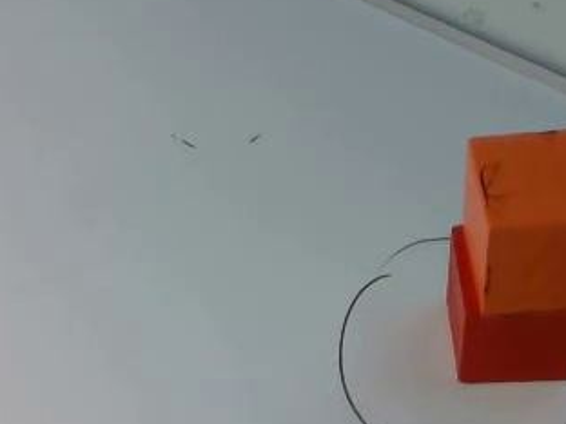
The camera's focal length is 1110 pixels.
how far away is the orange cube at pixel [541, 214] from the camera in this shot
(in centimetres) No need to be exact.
41 cm from the camera.
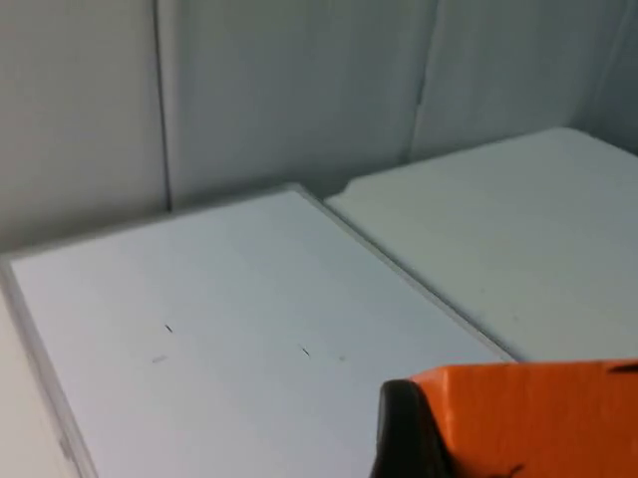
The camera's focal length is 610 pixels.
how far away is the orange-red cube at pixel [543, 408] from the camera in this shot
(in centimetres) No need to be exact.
11 cm from the camera.
